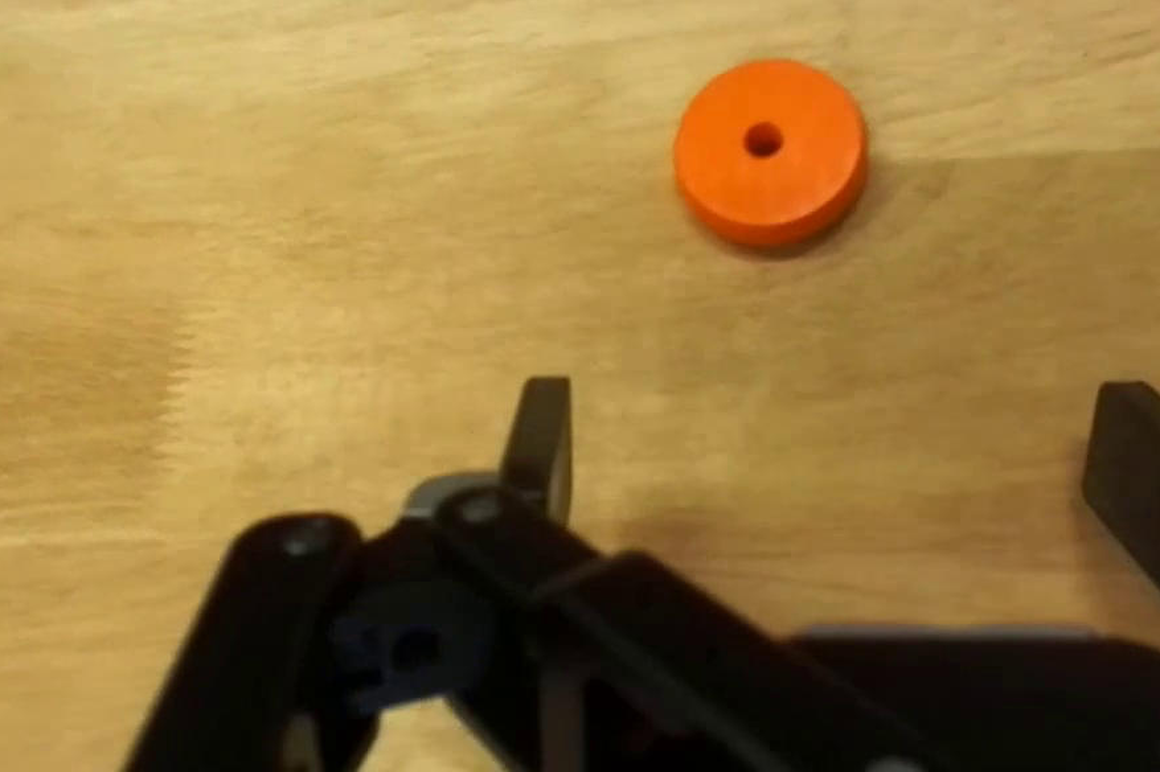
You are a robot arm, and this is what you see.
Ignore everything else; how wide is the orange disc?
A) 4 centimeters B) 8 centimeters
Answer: A) 4 centimeters
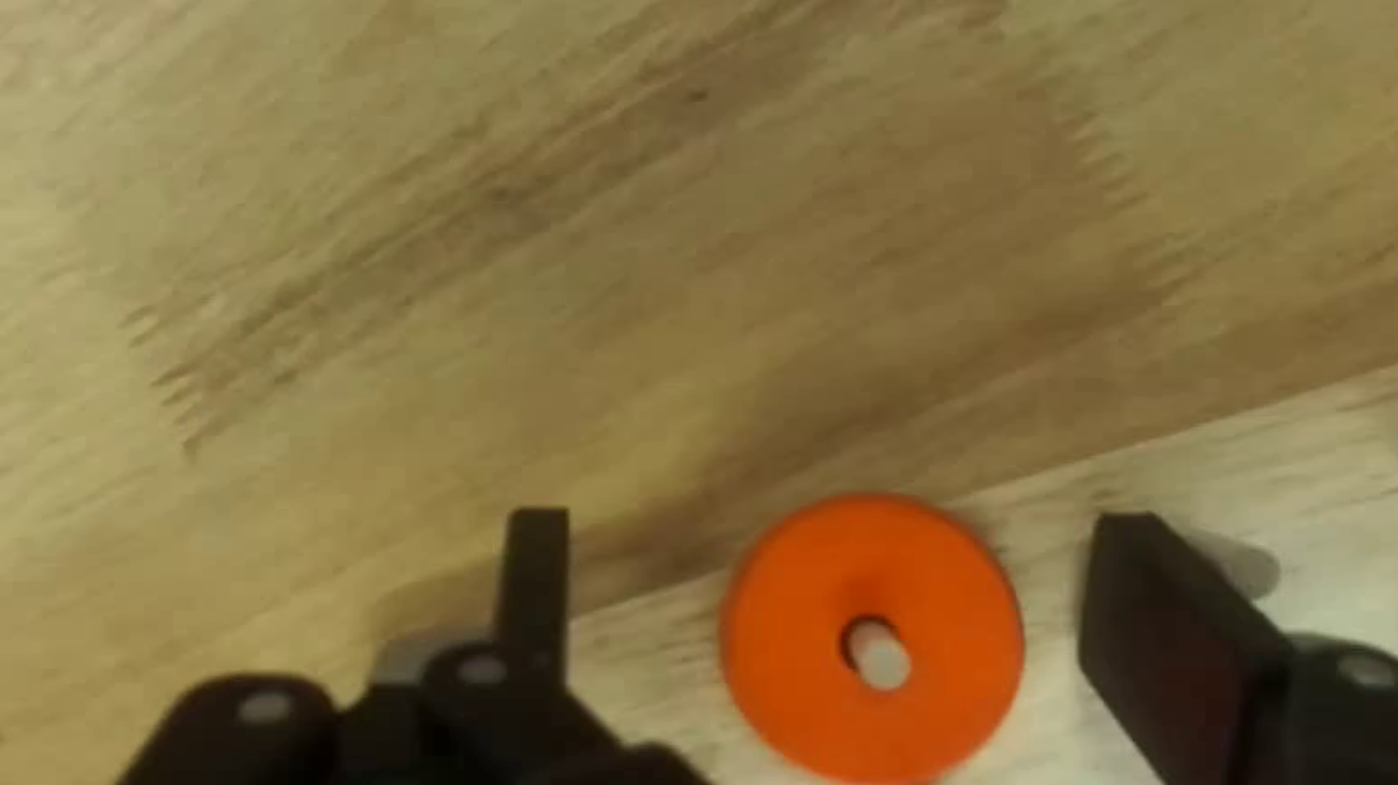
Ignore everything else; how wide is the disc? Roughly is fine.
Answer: 4 centimeters.
